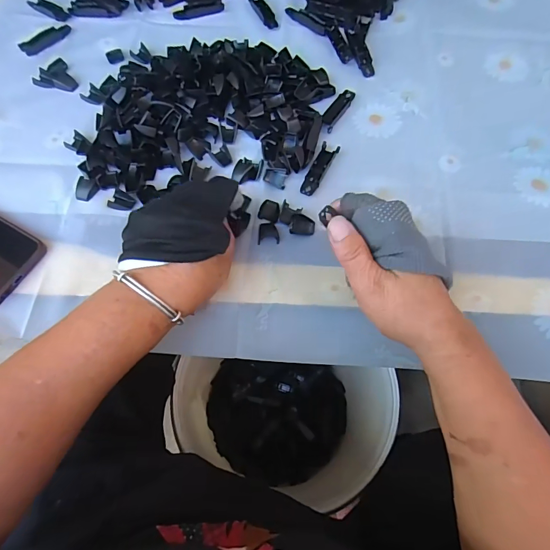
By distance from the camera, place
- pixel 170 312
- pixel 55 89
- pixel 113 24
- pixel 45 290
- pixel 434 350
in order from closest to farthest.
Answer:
pixel 434 350, pixel 170 312, pixel 45 290, pixel 55 89, pixel 113 24

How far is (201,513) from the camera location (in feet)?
1.125

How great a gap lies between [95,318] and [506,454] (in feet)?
0.928

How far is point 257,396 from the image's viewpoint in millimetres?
716

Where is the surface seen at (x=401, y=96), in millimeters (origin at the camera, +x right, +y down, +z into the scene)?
(141, -199, 434)

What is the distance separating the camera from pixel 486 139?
1.324 feet

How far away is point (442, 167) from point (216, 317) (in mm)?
268

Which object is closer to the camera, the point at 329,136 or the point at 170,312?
the point at 170,312

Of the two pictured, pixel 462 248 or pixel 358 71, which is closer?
pixel 462 248

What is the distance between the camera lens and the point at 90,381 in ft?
0.843

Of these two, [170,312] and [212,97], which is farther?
[212,97]

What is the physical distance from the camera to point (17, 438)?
23.2cm

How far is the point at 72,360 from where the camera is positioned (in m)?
0.254

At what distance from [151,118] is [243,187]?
122 millimetres

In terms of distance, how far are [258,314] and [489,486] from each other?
205mm

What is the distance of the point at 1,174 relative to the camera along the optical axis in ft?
1.311

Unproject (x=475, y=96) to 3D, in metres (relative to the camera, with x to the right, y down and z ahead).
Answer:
(0.220, -0.196, 0.428)

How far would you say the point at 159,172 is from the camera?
0.399 m

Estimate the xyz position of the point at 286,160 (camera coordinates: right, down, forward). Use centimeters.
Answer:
(1.2, -11.5, 39.4)

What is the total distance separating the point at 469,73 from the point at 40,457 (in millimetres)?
541

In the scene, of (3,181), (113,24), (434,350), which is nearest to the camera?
(434,350)

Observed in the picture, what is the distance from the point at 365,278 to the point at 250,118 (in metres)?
0.251

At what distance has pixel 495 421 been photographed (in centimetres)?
25.0
